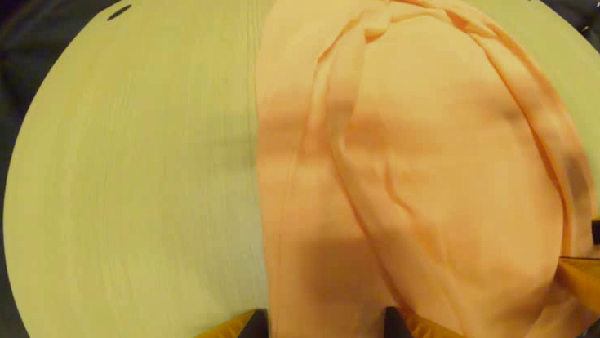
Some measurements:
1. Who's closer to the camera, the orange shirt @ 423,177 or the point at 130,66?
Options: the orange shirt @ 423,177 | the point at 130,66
the orange shirt @ 423,177
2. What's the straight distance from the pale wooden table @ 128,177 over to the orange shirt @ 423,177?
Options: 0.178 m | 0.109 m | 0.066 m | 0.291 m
0.178 m
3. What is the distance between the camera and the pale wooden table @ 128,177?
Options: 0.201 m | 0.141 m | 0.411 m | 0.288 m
0.141 m
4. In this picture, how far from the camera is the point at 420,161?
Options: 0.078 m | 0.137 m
0.137 m
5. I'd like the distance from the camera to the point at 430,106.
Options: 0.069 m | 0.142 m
0.142 m
